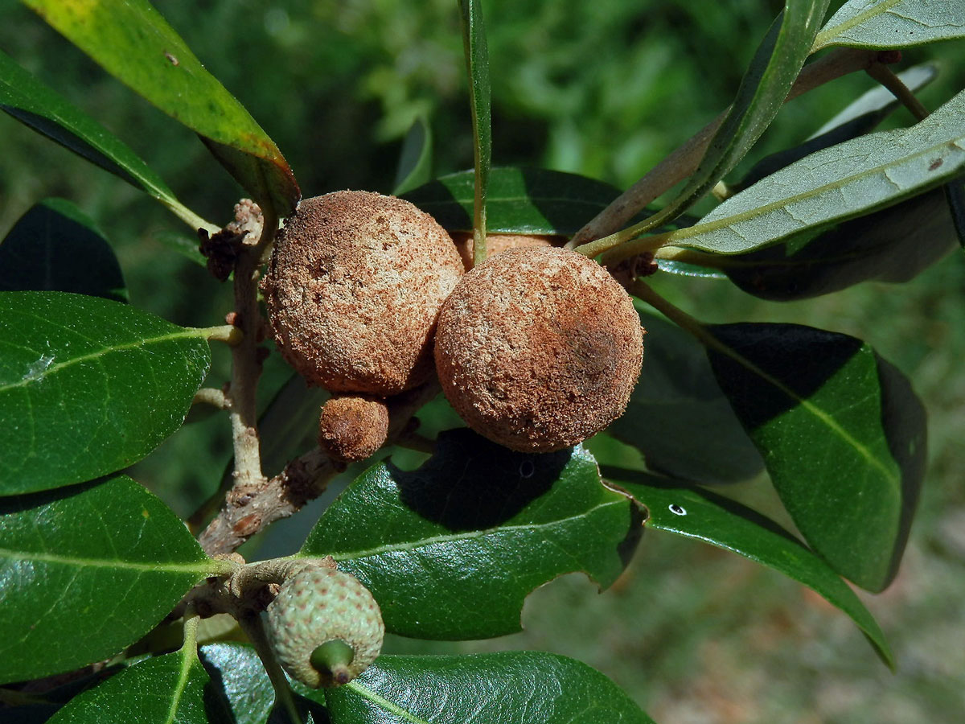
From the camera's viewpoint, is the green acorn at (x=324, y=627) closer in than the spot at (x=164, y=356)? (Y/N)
Y

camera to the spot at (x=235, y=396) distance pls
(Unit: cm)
approximately 17.3 cm

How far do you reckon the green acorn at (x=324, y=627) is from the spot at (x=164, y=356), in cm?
approximately 4.1 cm

